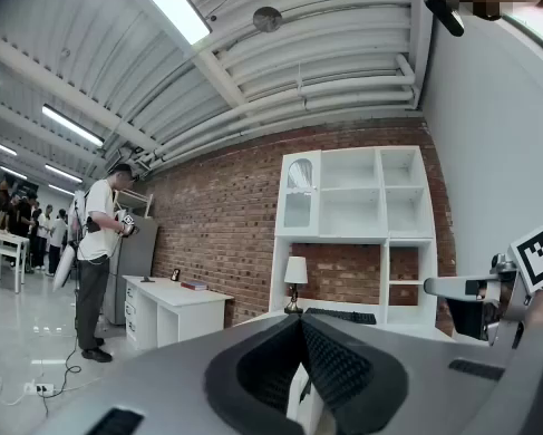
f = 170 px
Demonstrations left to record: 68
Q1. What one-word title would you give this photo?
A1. Workspace

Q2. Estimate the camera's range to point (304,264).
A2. 3.5 feet

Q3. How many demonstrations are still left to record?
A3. There are 68 demonstrations left to record.

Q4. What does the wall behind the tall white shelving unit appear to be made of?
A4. Reddish-brown brick

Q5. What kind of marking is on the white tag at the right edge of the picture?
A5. It has a black-and-white square pattern, like a printed marker code.

